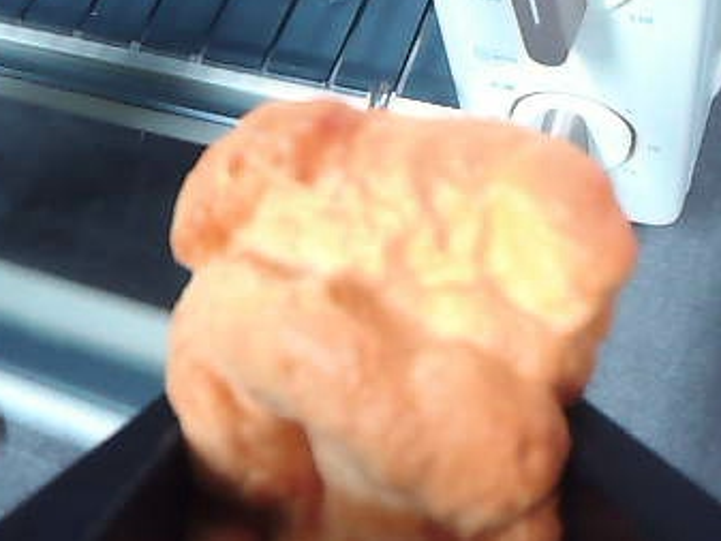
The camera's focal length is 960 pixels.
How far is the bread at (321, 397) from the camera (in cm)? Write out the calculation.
Real size ~ 4.1 cm
Edges: (167, 391), (564, 408)
Size in the image = sqrt((564 - 167)**2 + (408 - 391)**2) = 397 px
Distance = focal length * real size / size in the image = 960 * 4.1 / 397 = 9.9 cm
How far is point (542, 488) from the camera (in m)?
0.09
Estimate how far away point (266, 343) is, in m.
0.09
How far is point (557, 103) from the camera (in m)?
0.27
